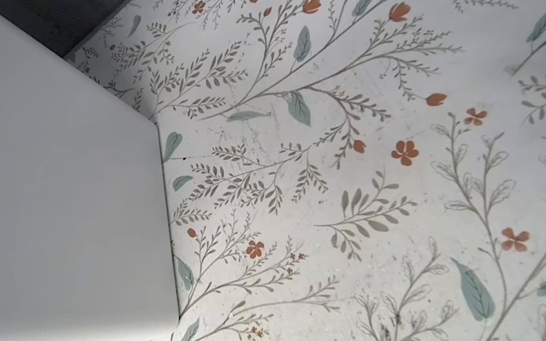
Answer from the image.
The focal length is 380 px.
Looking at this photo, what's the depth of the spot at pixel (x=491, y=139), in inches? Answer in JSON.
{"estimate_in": 10.0}

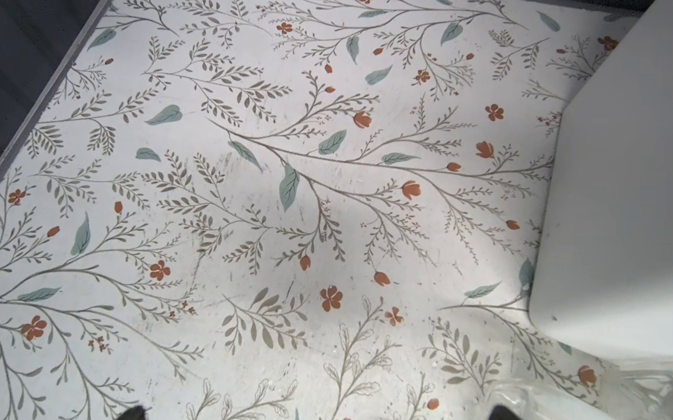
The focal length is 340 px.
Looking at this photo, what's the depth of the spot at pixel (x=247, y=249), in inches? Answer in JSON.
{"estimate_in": 9.9}

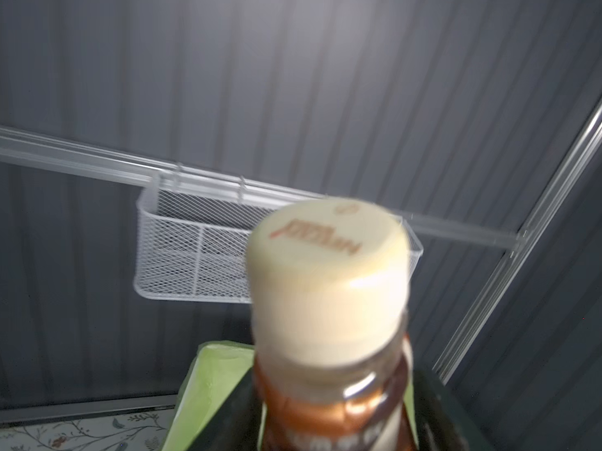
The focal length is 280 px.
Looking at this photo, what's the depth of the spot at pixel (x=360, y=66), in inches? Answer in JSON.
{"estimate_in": 15.3}

